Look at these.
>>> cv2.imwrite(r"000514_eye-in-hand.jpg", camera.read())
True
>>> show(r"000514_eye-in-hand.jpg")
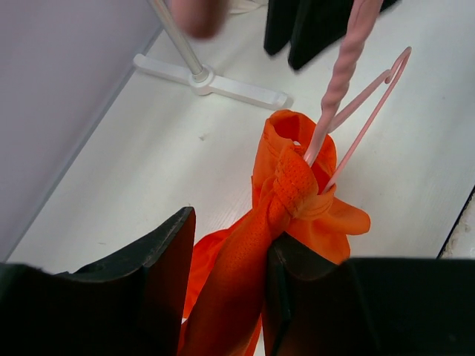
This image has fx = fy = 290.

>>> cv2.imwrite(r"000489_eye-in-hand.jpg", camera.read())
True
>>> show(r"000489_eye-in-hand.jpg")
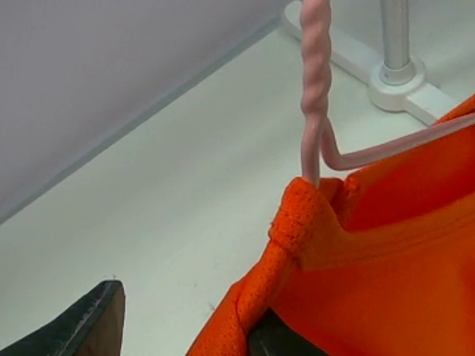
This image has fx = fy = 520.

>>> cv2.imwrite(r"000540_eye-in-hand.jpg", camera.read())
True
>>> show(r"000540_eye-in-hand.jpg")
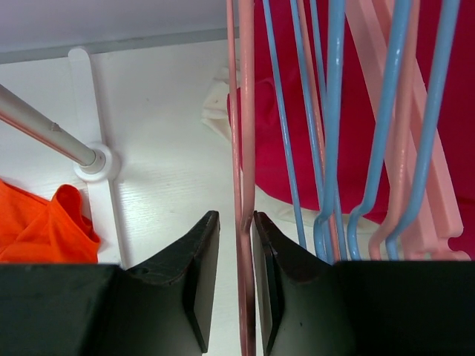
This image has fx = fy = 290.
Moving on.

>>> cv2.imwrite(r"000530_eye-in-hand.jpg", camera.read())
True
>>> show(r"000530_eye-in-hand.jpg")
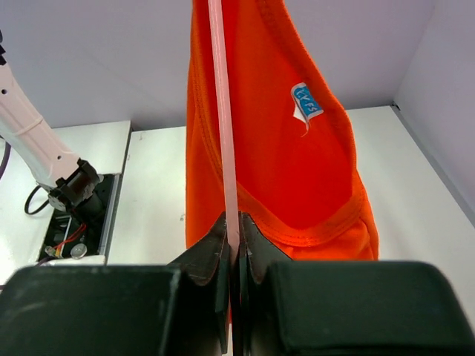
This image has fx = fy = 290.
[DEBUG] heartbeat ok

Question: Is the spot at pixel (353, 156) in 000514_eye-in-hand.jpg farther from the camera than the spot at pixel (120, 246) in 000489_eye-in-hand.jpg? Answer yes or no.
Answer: No

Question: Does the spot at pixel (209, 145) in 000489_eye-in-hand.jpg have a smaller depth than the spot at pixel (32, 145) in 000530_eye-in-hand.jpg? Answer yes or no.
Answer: No

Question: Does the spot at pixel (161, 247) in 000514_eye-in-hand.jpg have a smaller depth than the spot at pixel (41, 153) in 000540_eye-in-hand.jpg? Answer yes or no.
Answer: Yes

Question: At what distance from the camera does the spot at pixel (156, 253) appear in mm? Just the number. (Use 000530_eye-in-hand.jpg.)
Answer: 547

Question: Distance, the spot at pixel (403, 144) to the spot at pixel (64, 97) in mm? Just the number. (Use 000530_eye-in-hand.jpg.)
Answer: 834

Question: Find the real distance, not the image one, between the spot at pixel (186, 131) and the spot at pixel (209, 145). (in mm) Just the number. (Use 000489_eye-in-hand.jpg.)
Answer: 43

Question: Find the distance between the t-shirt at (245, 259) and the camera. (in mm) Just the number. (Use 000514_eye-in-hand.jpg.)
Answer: 110

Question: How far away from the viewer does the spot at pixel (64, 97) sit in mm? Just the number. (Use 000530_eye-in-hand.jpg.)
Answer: 712

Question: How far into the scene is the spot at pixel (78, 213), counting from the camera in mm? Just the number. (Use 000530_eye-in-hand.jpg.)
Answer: 554

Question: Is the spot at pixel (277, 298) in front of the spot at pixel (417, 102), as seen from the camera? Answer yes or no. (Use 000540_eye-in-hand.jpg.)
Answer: Yes

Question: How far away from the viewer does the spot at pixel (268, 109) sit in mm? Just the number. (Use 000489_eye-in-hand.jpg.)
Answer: 637

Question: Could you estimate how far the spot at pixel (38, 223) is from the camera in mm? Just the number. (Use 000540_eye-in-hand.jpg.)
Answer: 394

